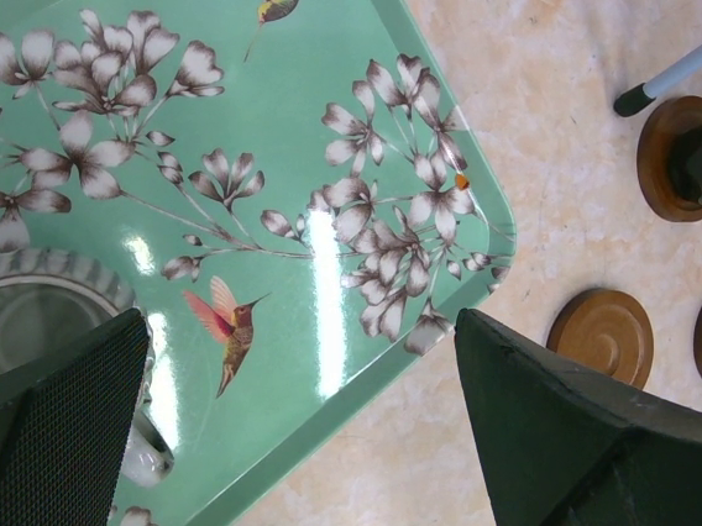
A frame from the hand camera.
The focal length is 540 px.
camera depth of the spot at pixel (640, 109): 0.45 metres.
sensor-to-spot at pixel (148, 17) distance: 0.29 metres.
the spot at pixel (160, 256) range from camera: 0.30 metres.
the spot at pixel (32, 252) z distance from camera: 0.22 metres.
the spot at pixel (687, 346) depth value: 0.52 metres.
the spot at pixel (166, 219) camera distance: 0.30 metres.
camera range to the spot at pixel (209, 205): 0.31 metres.
